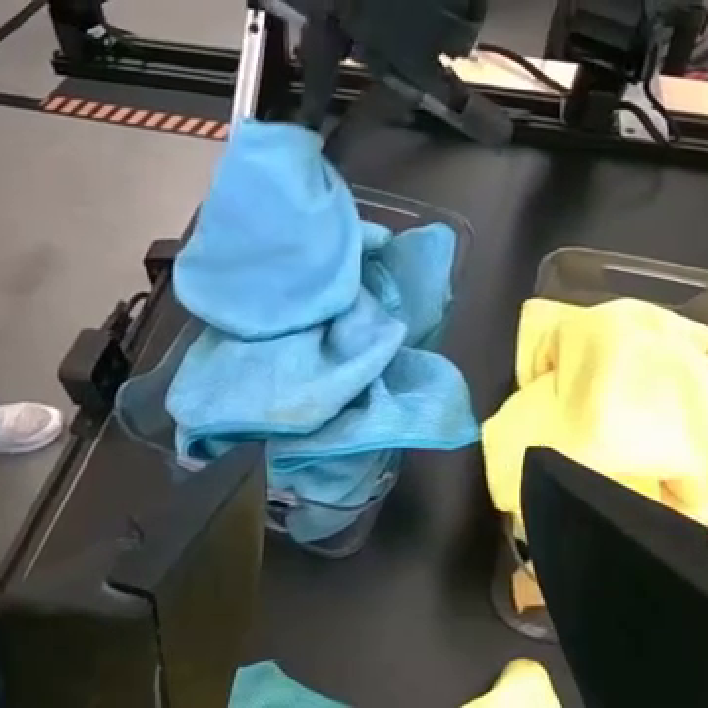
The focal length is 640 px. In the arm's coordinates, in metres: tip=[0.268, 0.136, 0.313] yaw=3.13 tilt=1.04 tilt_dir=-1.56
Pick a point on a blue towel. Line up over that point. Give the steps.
Blue towel: at (254, 679)
Going straight down, the gripper lands: below the picture
Offset right in the picture: about -0.065 m
Offset up in the picture: about 0.024 m
Picture right, in the arm's axes = (cos(yaw), sin(yaw)) = (cos(3.13), sin(3.13)) = (-1.000, 0.012)
Picture up, in the arm's axes = (-sin(yaw), cos(yaw)) = (-0.012, -1.000)
Move = offset right * picture right + offset up * picture up = -0.065 * (-1.000, 0.012) + 0.024 * (-0.012, -1.000) = (0.065, -0.025) m
Target = tip + move = (0.268, 0.136) + (0.065, -0.025) = (0.333, 0.111) m
Distance to move = sqrt(0.065^2 + (-0.025)^2) = 0.070 m
Lined up to begin with (within 0.02 m)? 0.070 >= 0.02, so no
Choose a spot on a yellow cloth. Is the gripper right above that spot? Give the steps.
Yellow cloth: at (626, 402)
Going straight down, the gripper lands: below the picture
Offset right in the picture: about 0.133 m
Offset up in the picture: about 0.137 m
Picture right, in the arm's axes = (cos(yaw), sin(yaw)) = (cos(3.13), sin(3.13)) = (-1.000, 0.012)
Picture up, in the arm's axes = (-sin(yaw), cos(yaw)) = (-0.012, -1.000)
Move = offset right * picture right + offset up * picture up = 0.133 * (-1.000, 0.012) + 0.137 * (-0.012, -1.000) = (-0.135, -0.135) m
Target = tip + move = (0.268, 0.136) + (-0.135, -0.135) = (0.133, 0.001) m
Distance to move = sqrt((-0.135)^2 + (-0.135)^2) = 0.191 m
Lined up (within 0.02 m)? 0.191 >= 0.02, so no
